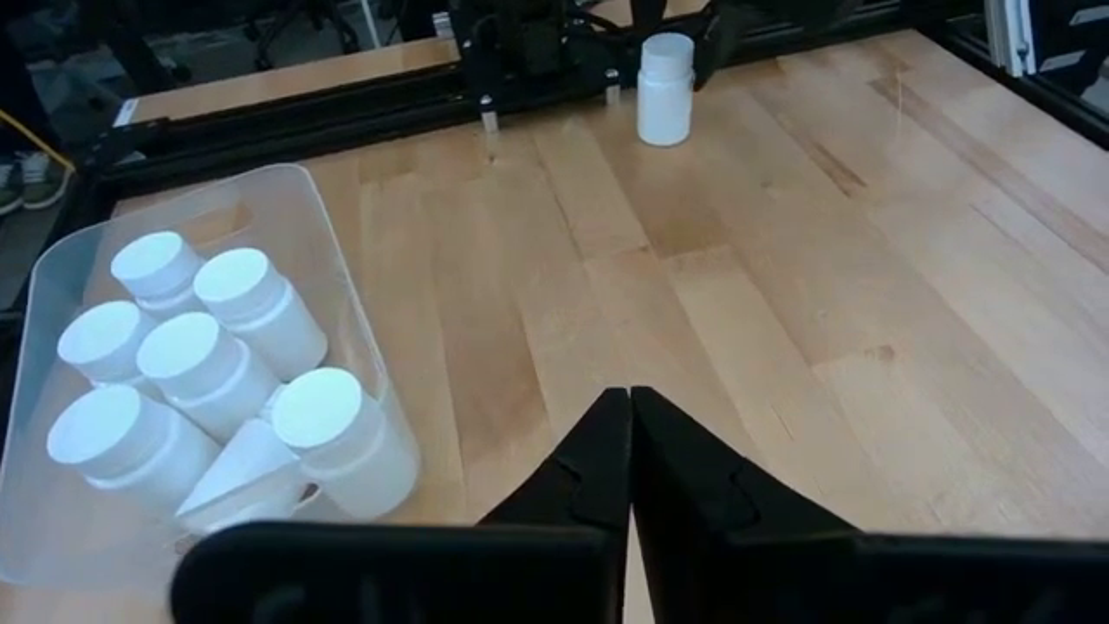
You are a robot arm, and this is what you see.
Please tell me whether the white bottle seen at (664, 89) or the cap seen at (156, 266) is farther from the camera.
white bottle
